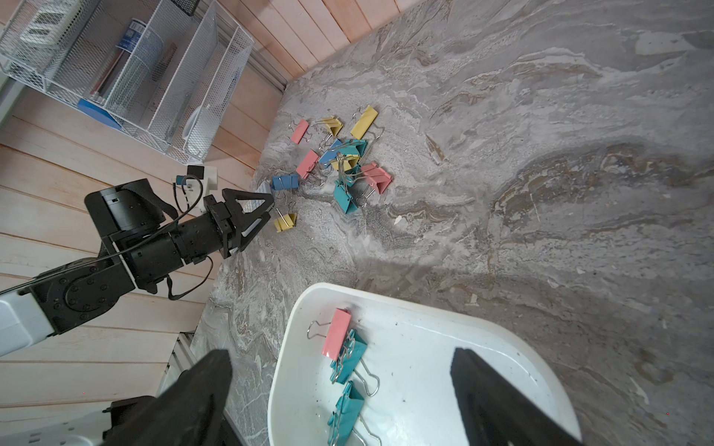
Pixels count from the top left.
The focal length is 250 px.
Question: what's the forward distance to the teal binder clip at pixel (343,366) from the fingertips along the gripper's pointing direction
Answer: 11.3cm

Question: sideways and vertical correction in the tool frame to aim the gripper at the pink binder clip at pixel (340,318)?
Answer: left: 0.4cm, down: 13.8cm

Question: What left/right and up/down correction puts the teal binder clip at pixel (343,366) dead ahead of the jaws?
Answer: left: 0.1cm, down: 16.5cm

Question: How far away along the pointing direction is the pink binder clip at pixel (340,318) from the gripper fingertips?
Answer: 15.0cm

